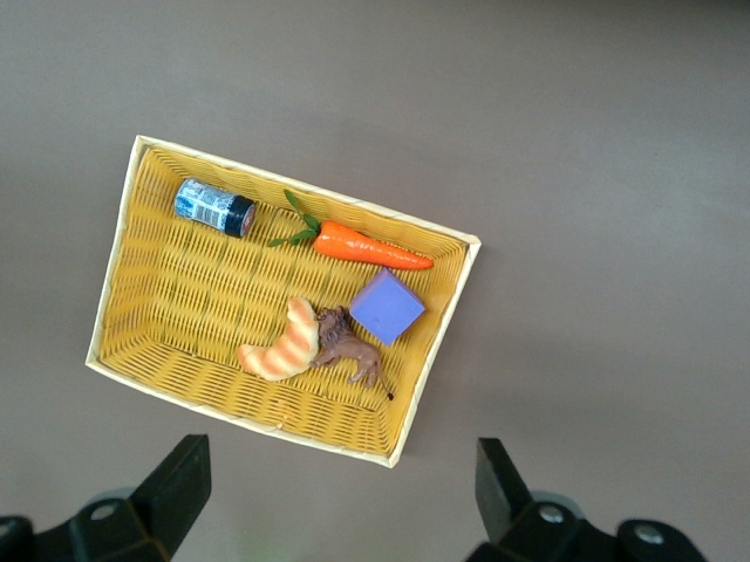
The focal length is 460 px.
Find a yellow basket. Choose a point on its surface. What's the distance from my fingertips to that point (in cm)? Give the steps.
Where the fingertips would meet: pixel (348, 447), depth ~ 16.4 cm
Yellow basket: pixel (193, 292), depth ~ 56.8 cm
Forward = object depth - fingertip depth = 56.8 - 16.4 = 40.4 cm
Right of the fingertips ~ -22.0 cm
Down from the fingertips ~ -4.8 cm
Total distance = sqrt(forward**2 + right**2 + down**2) = sqrt(40.4**2 + (-22.0)**2 + (-4.8)**2) = 46.3 cm
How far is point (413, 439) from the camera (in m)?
0.601
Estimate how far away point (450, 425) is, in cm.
59.6
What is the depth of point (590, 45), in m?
0.521
